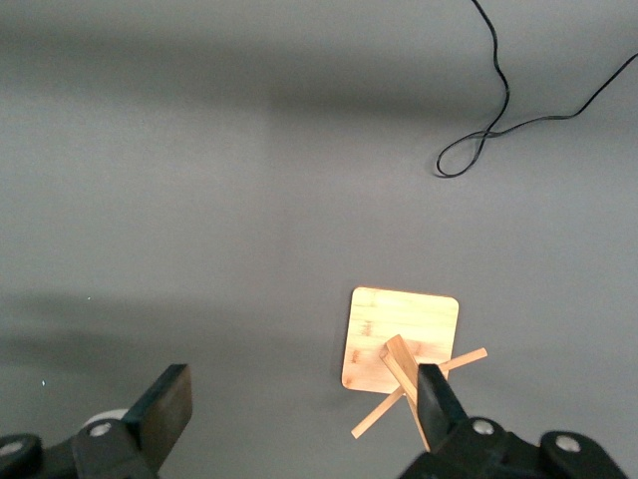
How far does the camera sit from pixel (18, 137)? 0.580 meters.
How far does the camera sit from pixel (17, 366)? 0.613 meters.
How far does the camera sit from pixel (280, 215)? 0.579 meters.
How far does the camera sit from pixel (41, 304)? 0.603 meters.
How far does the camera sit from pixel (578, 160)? 0.560 meters.
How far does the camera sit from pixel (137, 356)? 0.606 meters.
